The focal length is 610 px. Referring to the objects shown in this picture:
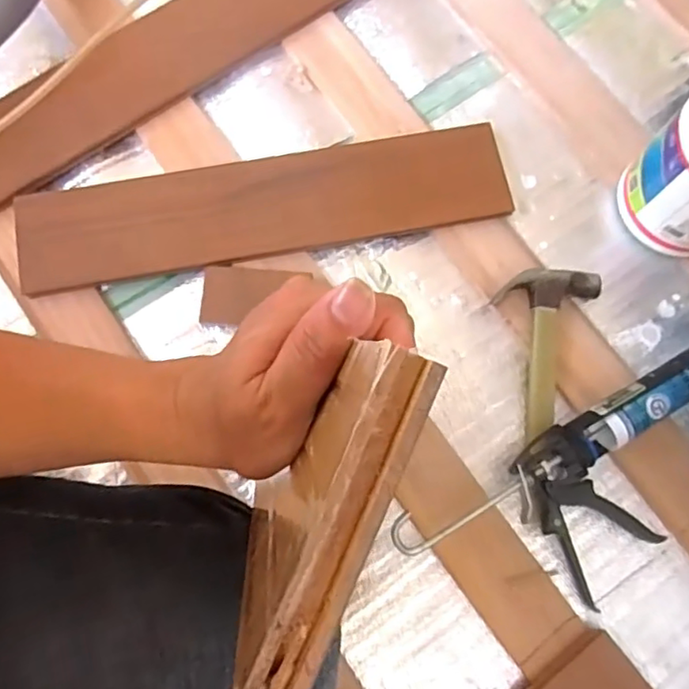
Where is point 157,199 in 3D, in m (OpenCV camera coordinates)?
(-0.227, -0.176, 0.741)

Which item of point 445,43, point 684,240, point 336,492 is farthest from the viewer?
point 445,43

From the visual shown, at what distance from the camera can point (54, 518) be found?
32.4 cm

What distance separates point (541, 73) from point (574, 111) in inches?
2.86

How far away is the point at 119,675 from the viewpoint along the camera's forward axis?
0.874 feet

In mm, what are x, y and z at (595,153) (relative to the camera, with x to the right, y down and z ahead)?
(329, -251, 801)

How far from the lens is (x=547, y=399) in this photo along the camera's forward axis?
71.2 centimetres

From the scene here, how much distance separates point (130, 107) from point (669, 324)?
766 mm

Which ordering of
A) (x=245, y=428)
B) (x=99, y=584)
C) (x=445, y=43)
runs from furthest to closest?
(x=445, y=43), (x=99, y=584), (x=245, y=428)

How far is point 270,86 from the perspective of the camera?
0.800 meters

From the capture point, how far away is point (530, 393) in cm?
71.6

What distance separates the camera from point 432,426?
0.700m

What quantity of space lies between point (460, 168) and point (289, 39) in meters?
0.302

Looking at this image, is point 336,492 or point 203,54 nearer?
point 336,492

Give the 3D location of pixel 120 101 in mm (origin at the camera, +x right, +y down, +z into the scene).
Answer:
(-310, -336, 844)

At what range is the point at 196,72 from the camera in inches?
33.72

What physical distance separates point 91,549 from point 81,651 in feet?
0.171

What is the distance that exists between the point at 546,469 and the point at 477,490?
0.253ft

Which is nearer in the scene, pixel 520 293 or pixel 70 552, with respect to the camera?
pixel 70 552

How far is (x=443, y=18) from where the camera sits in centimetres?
84.6

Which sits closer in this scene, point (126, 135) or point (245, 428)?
point (245, 428)

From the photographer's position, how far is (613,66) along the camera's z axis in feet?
2.783

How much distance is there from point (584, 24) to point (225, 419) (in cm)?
87.3
